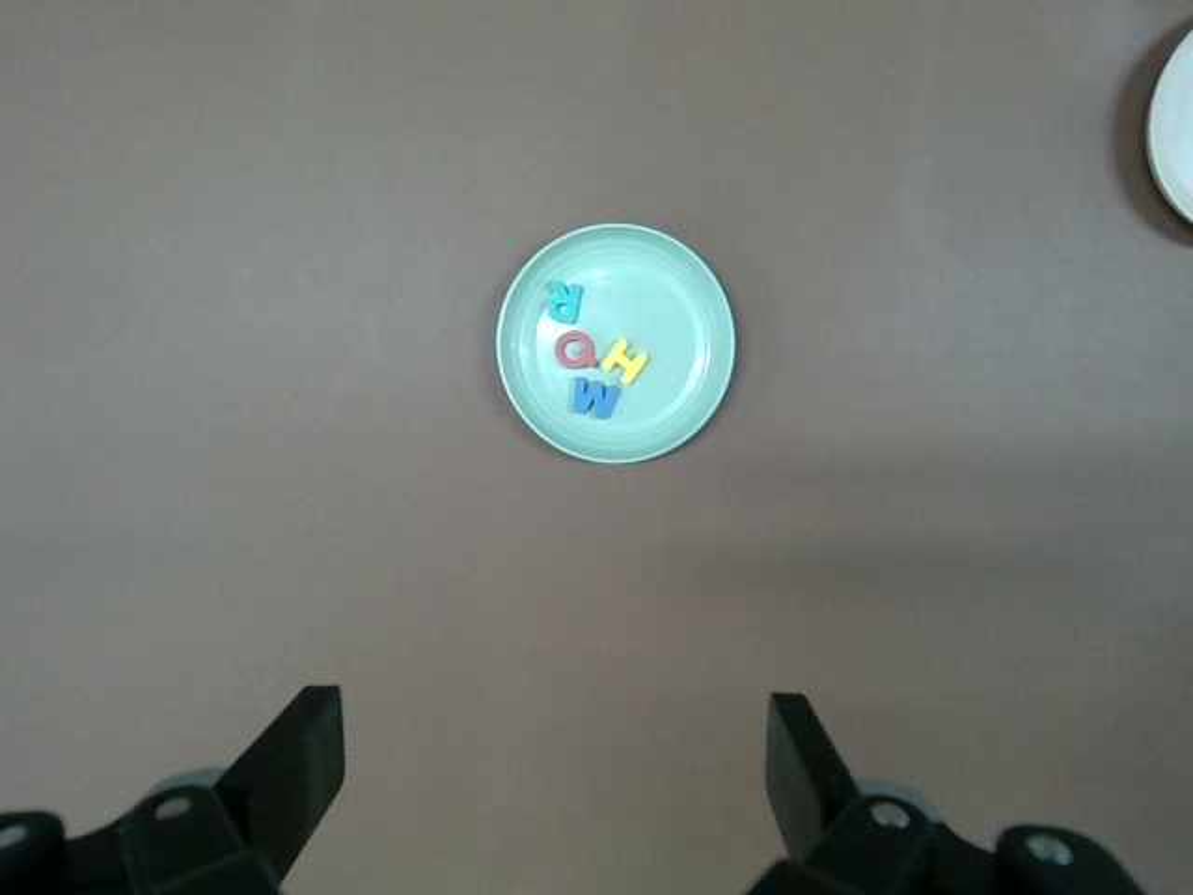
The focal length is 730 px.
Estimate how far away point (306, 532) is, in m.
0.65
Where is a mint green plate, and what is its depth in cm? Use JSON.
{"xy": [644, 288], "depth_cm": 62.0}
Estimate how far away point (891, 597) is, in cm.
65.9
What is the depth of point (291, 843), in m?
0.13
